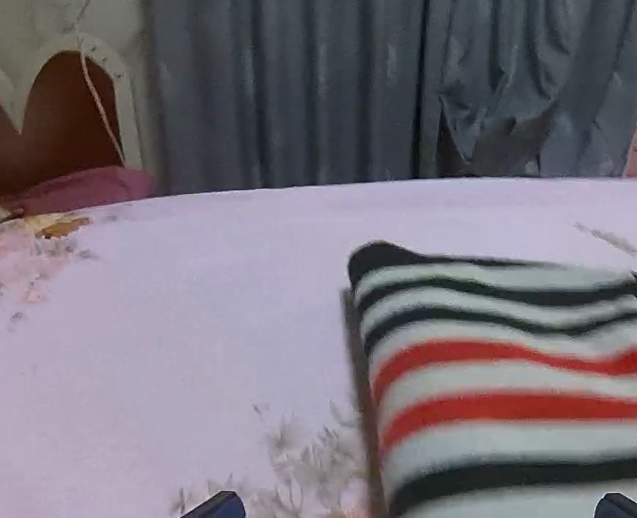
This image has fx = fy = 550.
Operator: Where along the depth axis is point (165,175), counting from the camera? Reply in plain English.
Robot: It's roughly 159.0 cm from the lens.
Operator: i need the depth for the floral bedsheet at (93,373)
Reply in plain English.
Robot: About 31.8 cm.
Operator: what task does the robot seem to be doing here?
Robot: It looks like it's folding or handling a piece of striped fabric on a bed.
Operator: So how far is the floral bedsheet at (93,373) from point (625,517)? Reply in plain English.
Robot: Around 30.4 cm, point to point.
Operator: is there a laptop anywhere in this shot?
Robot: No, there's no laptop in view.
Operator: How far into the scene is point (142,390), counting from the camera? Reply in plain English.
Robot: Looks like 30.3 cm.
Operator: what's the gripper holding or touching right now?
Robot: Nothing that I can see
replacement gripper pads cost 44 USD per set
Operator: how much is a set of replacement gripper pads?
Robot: A set costs 44 USD.
